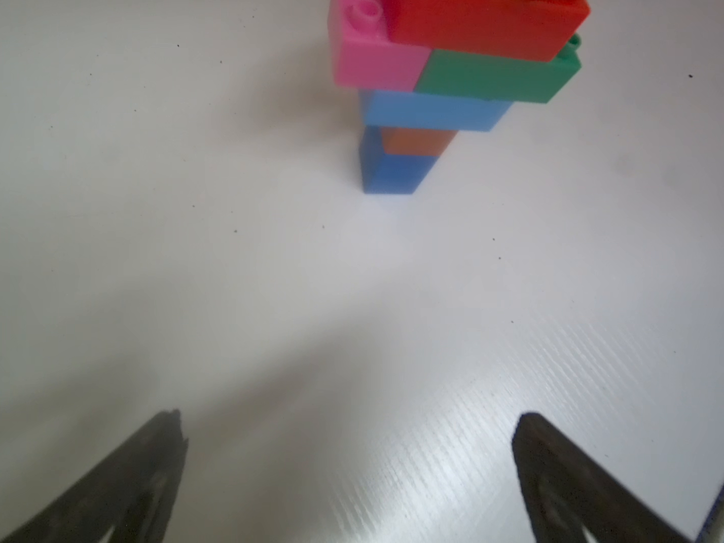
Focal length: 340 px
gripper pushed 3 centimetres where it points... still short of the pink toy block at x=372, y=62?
yes

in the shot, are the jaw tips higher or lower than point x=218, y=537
higher

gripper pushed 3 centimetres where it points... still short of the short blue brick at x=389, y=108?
yes

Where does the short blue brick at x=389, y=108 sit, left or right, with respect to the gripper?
right

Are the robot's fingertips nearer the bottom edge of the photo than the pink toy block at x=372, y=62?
yes

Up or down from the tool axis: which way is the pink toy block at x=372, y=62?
up

